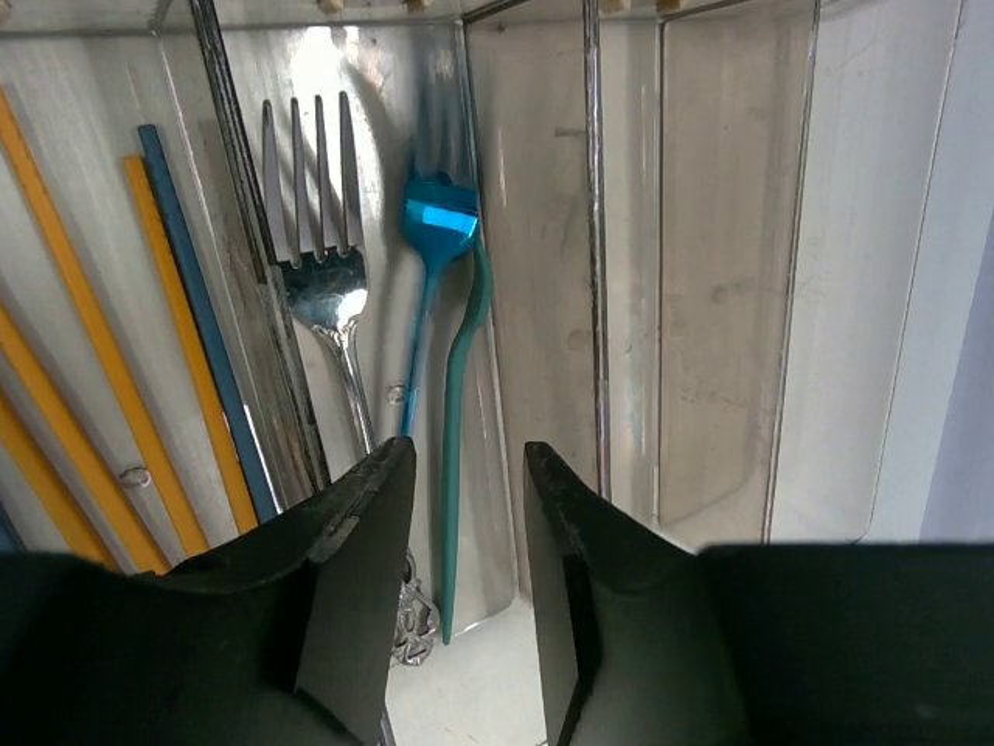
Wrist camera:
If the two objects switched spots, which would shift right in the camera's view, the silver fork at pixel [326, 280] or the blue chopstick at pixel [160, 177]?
The blue chopstick

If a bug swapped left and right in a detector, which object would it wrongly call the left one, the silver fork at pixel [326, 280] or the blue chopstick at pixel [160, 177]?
The silver fork

